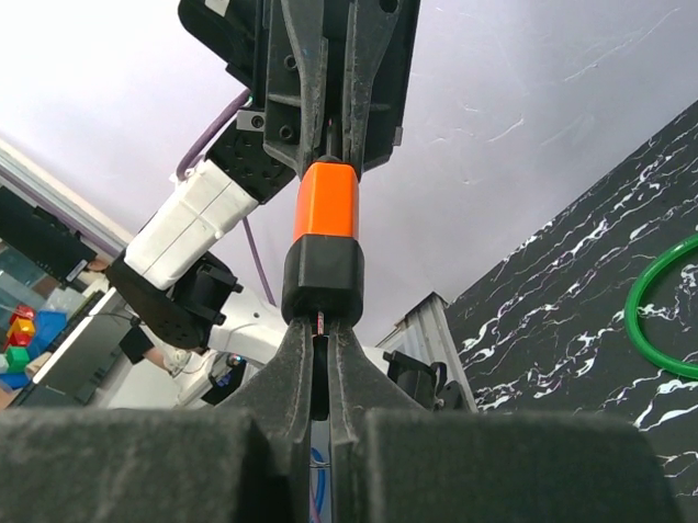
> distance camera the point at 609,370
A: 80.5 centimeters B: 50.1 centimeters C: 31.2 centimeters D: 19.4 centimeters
B
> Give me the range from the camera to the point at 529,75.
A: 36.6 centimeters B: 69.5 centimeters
B
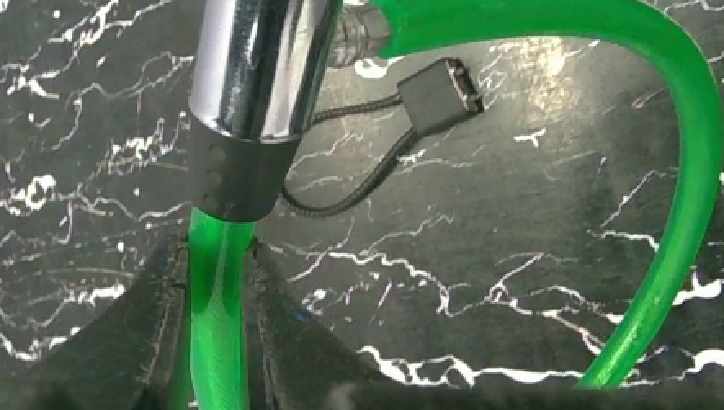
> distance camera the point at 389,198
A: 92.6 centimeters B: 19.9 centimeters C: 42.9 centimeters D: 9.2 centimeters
C
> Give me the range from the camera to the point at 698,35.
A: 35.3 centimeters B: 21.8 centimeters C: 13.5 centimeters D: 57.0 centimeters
A
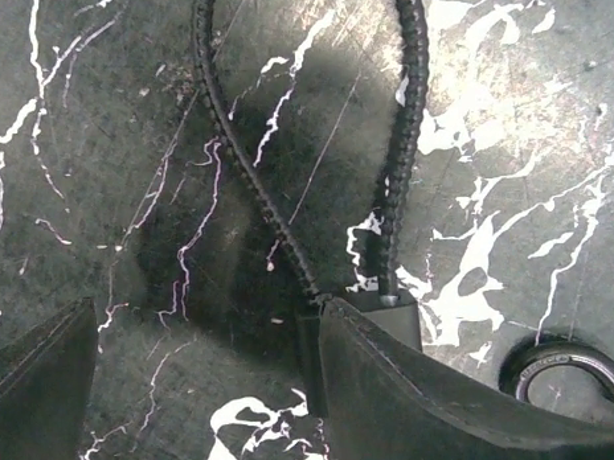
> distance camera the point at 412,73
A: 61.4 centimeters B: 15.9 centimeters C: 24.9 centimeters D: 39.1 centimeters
B
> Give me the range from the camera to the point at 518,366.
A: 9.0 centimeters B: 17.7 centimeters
B
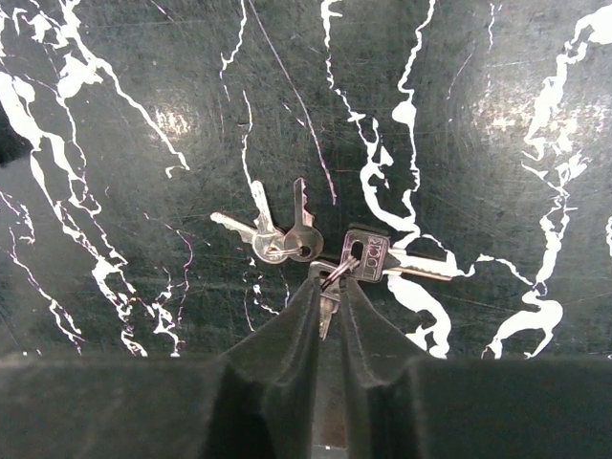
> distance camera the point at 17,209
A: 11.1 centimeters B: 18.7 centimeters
B
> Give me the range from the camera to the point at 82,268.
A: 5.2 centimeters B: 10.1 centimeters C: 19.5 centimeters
C
